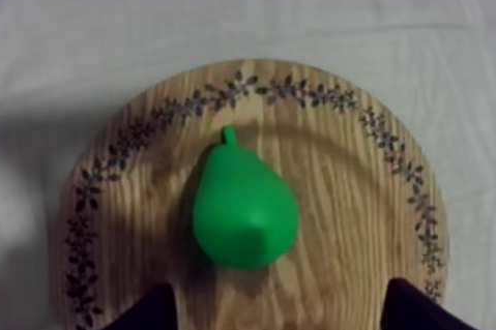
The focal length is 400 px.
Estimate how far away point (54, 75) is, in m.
0.262
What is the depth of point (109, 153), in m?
0.266
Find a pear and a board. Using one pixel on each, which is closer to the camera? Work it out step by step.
Pear: pixel (244, 207), depth ~ 24.1 cm
Board: pixel (358, 228), depth ~ 31.7 cm
Comparison: 24.1 < 31.7
Closer to the camera: pear
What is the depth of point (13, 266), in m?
0.252
